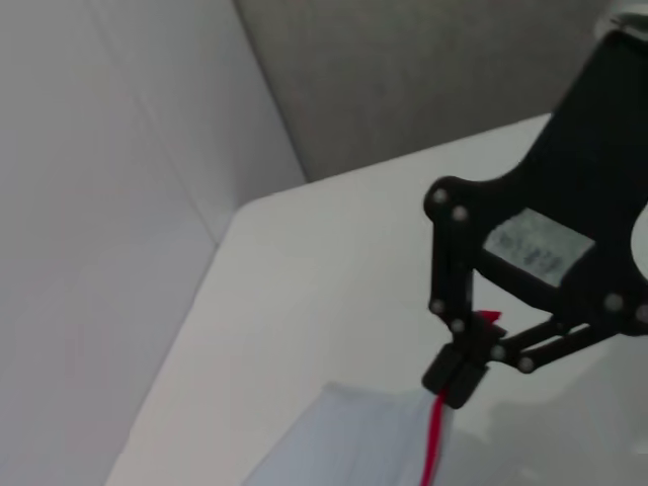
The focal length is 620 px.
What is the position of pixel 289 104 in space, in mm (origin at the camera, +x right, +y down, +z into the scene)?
(-27, -137, 600)

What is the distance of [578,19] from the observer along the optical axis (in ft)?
1.665

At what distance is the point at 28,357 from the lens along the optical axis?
0.947 ft

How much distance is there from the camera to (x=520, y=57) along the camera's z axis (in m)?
0.534

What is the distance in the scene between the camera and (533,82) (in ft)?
1.801

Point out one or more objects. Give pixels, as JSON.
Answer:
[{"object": "zipper", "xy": [435, 446]}]

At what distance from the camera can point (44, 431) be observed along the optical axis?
0.952ft

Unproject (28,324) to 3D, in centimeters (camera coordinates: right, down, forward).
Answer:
(-13.5, 3.7, 29.1)

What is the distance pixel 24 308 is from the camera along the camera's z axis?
0.952ft

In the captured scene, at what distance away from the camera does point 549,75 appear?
1.781 feet

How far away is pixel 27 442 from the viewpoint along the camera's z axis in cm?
28.0
